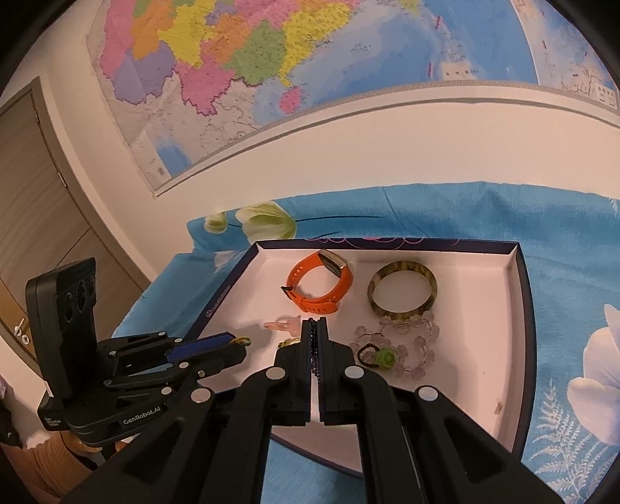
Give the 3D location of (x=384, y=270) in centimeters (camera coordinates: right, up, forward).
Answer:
(6.8, -0.2, 21.4)

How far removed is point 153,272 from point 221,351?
1297mm

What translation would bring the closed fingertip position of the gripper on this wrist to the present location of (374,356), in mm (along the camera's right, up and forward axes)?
(44, -27, 29)

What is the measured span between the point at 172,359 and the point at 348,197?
0.840ft

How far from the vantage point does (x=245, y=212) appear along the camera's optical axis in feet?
1.280

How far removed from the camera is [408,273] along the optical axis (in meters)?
0.208

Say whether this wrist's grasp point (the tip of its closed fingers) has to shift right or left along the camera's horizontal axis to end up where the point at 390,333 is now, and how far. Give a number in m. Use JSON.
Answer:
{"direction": "right", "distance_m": 0.059}

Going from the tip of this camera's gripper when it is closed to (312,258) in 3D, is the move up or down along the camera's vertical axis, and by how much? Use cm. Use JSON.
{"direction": "up", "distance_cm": 4.7}

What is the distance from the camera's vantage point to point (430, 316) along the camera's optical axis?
0.540 ft

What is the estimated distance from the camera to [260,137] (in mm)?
285

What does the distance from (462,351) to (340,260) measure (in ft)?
0.442

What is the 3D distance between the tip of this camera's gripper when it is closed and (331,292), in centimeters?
8.1

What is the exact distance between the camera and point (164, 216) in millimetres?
588

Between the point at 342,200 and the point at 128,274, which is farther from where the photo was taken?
the point at 128,274

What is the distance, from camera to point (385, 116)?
0.203 meters

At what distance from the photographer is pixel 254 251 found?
0.302m

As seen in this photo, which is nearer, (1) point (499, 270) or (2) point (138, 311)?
(1) point (499, 270)

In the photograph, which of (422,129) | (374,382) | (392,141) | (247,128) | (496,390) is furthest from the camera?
(247,128)

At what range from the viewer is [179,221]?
1.860 ft

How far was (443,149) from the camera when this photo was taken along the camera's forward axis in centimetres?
19.8

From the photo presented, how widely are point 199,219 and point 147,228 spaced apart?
44.0 centimetres

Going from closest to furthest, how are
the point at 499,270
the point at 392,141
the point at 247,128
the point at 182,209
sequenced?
the point at 499,270, the point at 392,141, the point at 247,128, the point at 182,209

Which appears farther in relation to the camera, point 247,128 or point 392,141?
point 247,128

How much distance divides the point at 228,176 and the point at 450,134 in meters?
0.337

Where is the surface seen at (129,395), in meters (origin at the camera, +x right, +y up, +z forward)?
(-0.107, -0.075, 0.094)

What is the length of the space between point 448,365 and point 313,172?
0.268 meters

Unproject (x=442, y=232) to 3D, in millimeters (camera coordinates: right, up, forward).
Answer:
(143, 40, 231)
